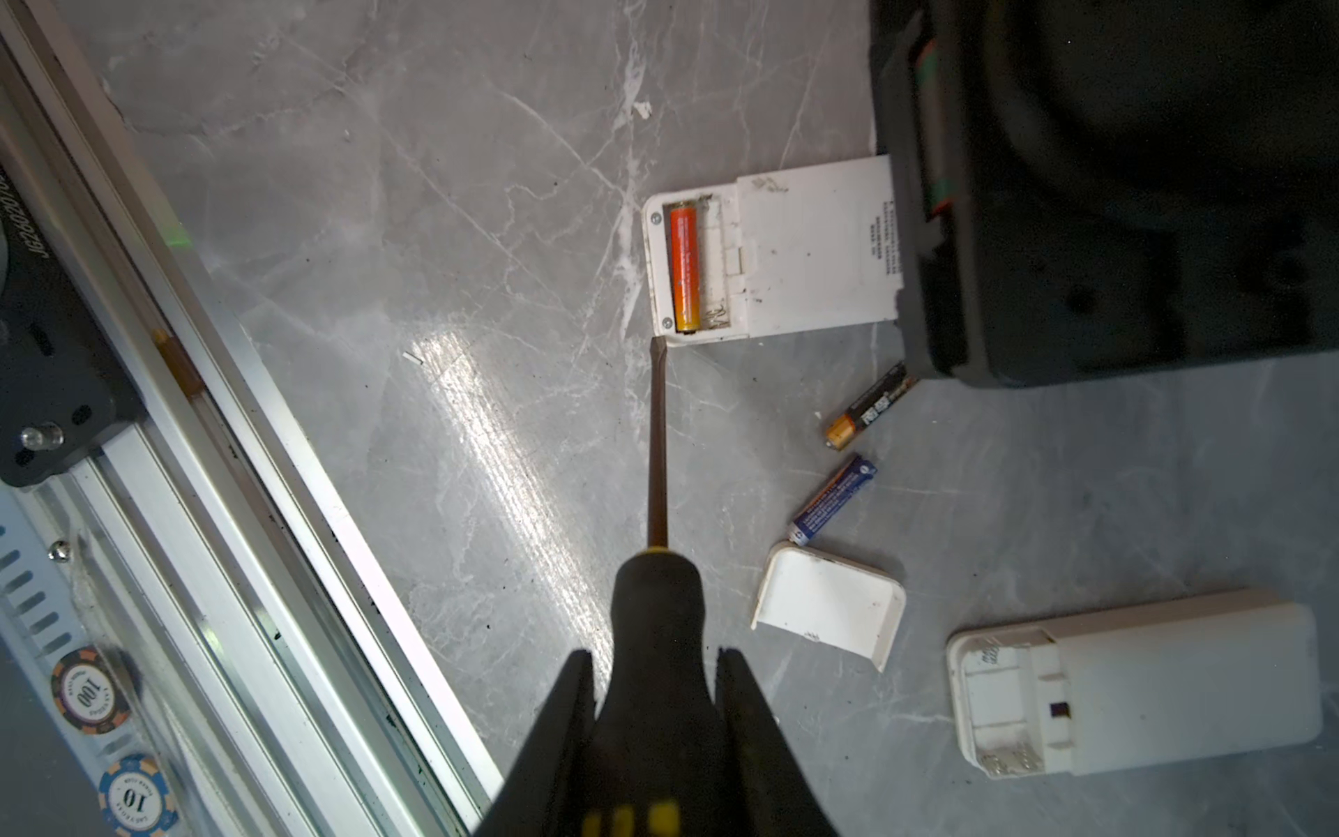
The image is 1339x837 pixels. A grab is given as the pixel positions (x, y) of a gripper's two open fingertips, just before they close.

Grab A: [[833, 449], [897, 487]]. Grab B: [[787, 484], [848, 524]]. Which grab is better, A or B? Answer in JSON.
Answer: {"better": "B", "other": "blocked"}

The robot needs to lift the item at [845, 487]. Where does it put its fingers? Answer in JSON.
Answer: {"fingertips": [[789, 483], [842, 534]]}

